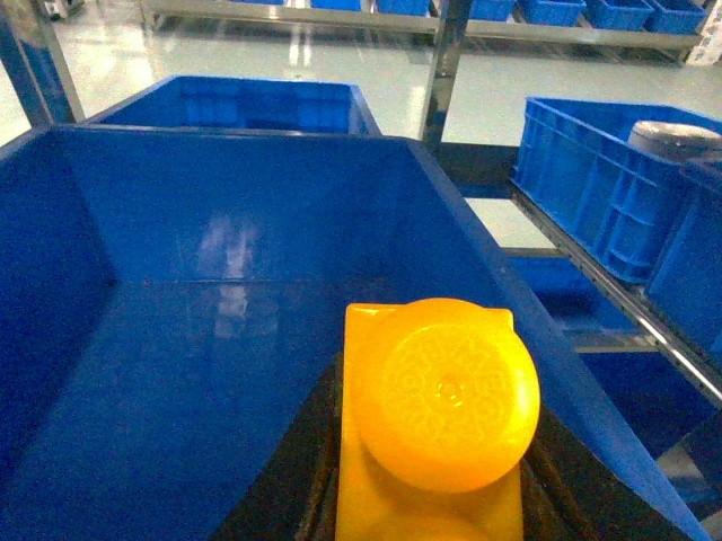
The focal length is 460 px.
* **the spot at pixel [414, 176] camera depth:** 42.5 cm.
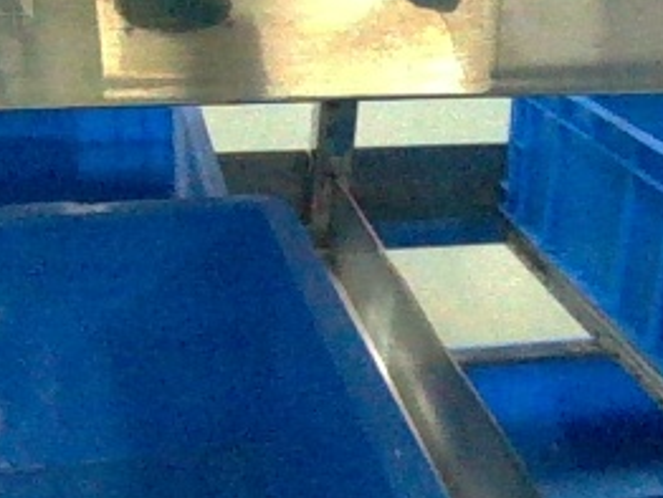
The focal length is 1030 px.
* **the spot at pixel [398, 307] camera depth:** 79.2 cm.
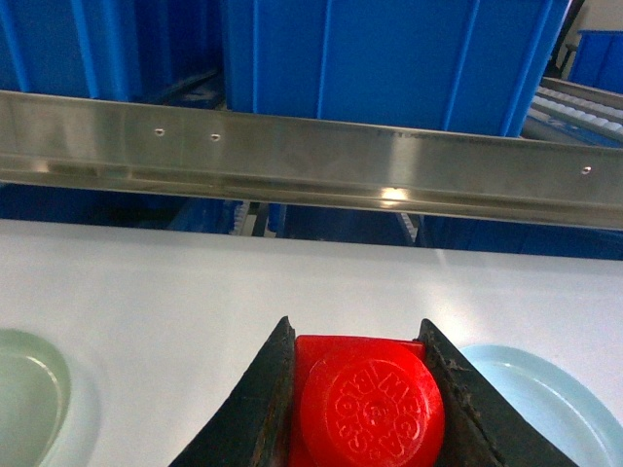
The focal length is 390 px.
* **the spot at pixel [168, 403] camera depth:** 33.7 cm.
